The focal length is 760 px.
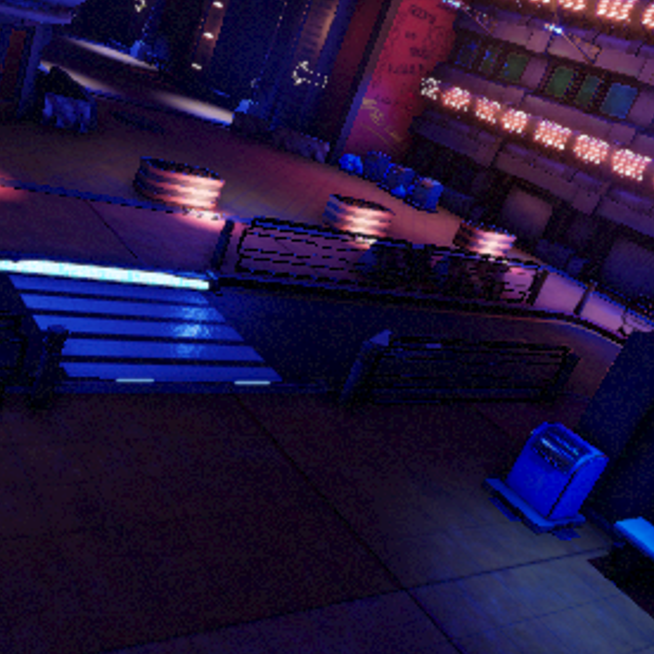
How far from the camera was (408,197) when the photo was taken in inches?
1259

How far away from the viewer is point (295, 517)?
888 centimetres

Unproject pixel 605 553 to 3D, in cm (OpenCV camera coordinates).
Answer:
(369, 308, 1113)

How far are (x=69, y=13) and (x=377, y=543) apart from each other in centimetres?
1799

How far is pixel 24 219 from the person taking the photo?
1408 cm

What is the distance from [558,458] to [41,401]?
275 inches

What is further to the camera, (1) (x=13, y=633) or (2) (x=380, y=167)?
(2) (x=380, y=167)

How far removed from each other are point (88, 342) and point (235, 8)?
3272cm

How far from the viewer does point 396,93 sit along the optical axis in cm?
3406

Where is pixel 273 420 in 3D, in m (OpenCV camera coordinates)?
(-0.82, 1.32, 10.77)

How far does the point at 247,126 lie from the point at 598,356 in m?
18.1

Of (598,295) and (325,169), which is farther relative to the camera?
(325,169)

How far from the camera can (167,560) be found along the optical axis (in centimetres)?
735

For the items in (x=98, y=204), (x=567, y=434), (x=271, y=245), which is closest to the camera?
(x=567, y=434)

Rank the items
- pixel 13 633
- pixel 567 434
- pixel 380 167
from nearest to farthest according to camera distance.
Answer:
pixel 13 633 < pixel 567 434 < pixel 380 167

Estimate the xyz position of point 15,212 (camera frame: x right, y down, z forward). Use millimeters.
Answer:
(-6211, -2284, 14238)

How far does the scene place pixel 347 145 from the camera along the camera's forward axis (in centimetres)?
3389

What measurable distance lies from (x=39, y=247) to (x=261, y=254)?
5.93m

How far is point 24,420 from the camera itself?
8394 mm

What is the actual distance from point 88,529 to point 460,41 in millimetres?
31889

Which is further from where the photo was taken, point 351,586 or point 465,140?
point 465,140

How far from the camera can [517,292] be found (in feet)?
78.5

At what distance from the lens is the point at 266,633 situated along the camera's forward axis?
23.1ft
